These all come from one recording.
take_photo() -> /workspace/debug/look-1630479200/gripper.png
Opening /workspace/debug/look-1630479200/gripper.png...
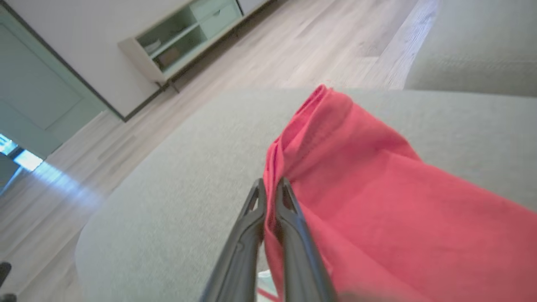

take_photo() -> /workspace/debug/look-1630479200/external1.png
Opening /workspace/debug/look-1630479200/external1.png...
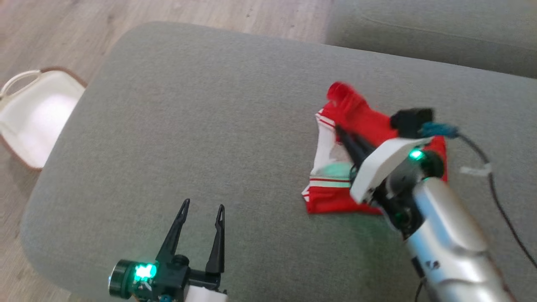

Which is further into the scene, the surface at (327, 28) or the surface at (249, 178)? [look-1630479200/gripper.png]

As for the surface at (327, 28) and the surface at (249, 178), the farther away is the surface at (327, 28).

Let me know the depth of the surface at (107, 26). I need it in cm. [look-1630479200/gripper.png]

In camera coordinates, the surface at (107, 26) has a depth of 165 centimeters.

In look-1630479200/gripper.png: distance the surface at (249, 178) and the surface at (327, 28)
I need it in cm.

Taking depth into account, the surface at (249, 178) and the surface at (327, 28) are 168 centimeters apart.

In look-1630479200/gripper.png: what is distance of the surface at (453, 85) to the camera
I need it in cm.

Measured from the camera, the surface at (453, 85) is 33 centimeters away.

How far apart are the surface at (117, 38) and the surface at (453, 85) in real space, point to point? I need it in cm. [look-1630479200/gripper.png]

The segment joining the surface at (117, 38) and the surface at (453, 85) has a length of 240 centimeters.

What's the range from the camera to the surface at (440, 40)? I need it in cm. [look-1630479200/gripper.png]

The surface at (440, 40) lies at roughly 37 centimeters from the camera.

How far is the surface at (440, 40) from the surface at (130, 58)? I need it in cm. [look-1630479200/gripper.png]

distance from the surface at (440, 40) to the surface at (130, 58) is roughly 232 centimeters

